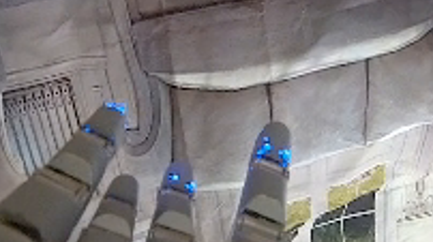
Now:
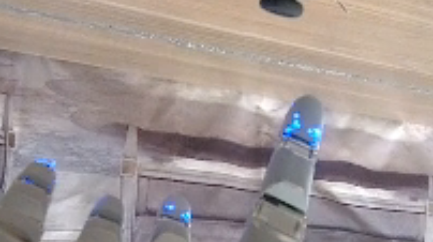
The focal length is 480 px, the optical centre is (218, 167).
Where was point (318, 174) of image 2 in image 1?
out of view
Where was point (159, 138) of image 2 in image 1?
out of view
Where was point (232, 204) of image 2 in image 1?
out of view
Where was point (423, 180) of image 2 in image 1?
out of view
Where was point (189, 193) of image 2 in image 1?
out of view
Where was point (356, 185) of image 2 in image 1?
out of view
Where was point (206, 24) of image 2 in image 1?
out of view
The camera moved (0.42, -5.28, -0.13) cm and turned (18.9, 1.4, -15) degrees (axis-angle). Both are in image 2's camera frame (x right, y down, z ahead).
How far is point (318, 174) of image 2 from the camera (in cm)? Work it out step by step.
In image 1: out of view, so can't triangulate
Estimated depth ~ 81.7 cm
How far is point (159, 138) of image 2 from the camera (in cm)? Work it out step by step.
In image 1: out of view, so can't triangulate
Estimated depth ~ 71.5 cm
